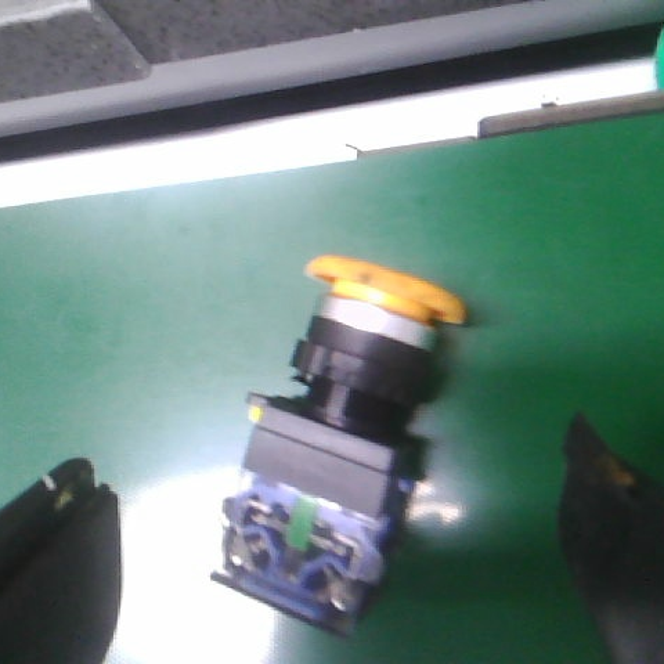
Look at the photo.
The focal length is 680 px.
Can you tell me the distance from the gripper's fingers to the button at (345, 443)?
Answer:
Around 22mm
